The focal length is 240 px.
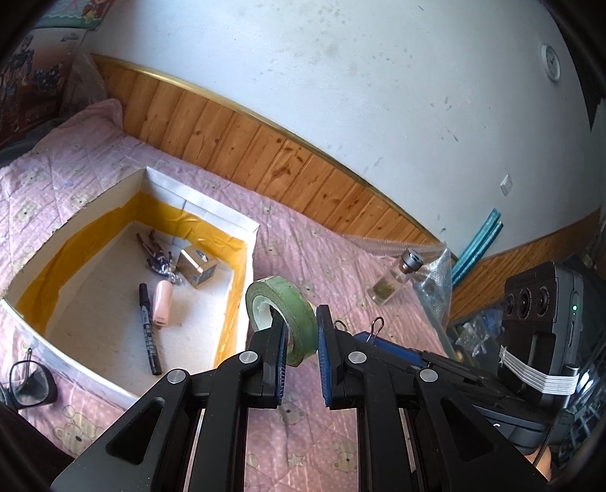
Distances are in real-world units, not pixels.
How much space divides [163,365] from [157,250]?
197mm

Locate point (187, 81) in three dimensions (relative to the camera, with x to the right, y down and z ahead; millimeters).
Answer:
(-342, -494, 515)

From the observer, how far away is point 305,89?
1.938 feet

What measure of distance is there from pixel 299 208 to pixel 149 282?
59.3 centimetres

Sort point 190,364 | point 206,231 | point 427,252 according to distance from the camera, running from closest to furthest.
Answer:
1. point 190,364
2. point 206,231
3. point 427,252

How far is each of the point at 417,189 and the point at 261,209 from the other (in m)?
0.597

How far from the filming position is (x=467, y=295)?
1.354 metres

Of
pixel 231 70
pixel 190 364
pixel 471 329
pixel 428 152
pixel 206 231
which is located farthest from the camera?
pixel 471 329

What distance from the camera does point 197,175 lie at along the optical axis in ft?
2.050

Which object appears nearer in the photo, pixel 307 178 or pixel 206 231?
pixel 206 231

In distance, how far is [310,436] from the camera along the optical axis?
0.256 meters

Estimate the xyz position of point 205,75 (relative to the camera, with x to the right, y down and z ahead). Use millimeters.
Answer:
(-282, -504, 516)

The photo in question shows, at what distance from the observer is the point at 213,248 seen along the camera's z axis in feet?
1.303

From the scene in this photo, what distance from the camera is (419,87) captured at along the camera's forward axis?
59.4 centimetres

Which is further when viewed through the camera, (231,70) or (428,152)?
(428,152)

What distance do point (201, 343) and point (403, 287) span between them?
2.721 ft

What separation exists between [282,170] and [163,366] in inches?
25.51

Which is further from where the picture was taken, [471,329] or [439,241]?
[471,329]

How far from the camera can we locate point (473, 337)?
1.348 metres

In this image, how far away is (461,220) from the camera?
37.47 inches

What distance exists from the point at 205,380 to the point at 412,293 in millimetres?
987

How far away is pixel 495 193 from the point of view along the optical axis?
0.876 meters

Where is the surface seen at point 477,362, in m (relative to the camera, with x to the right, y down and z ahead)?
(1.342, 0.885, 1.276)
